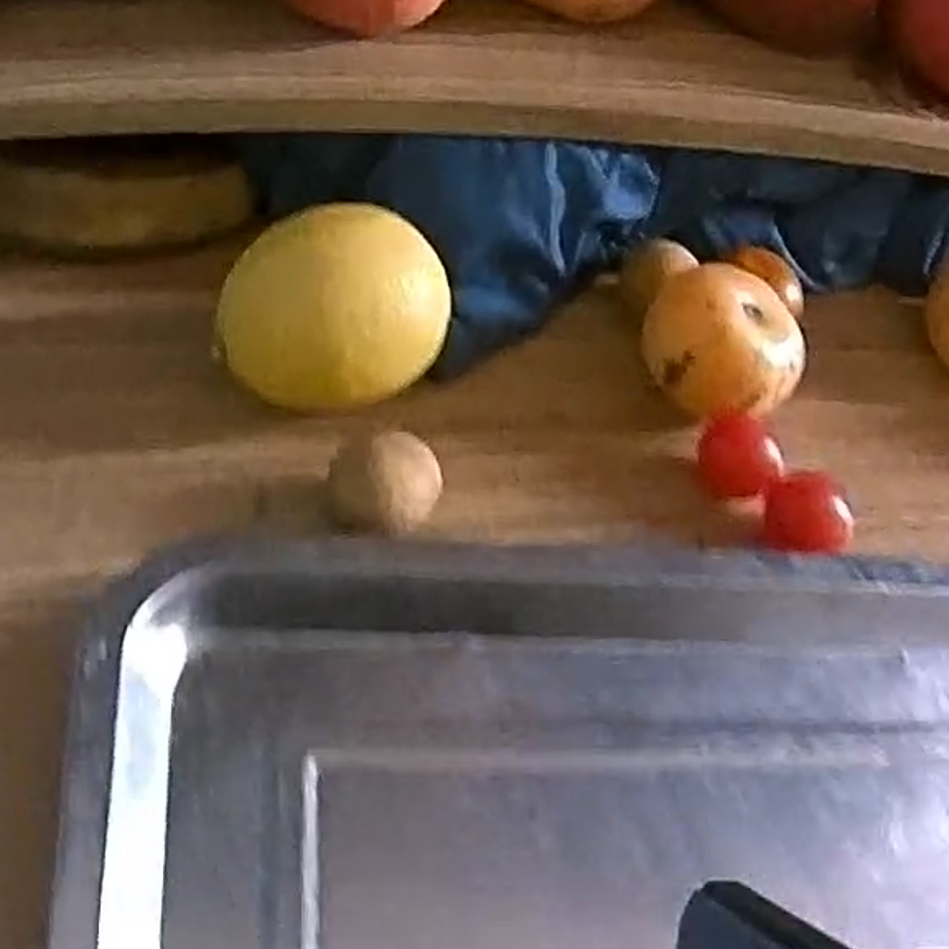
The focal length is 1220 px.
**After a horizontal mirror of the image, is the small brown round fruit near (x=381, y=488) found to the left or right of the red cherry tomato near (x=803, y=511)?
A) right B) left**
A

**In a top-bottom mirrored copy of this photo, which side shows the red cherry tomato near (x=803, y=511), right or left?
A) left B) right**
B

